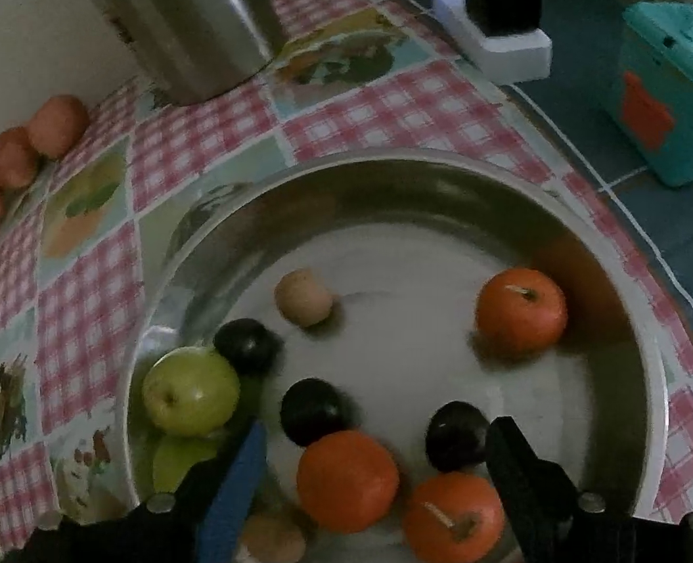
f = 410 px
Give me the depth of point (496,261). Answer: 17.4 cm.
please estimate depth for point (529,199) Answer: 15.3 cm.
How long would a straight line from point (529,199) to point (185,207) be? Answer: 20.6 cm.
Of point (352,39) and point (159,449), which lies nearer to the camera? Answer: Point (159,449).
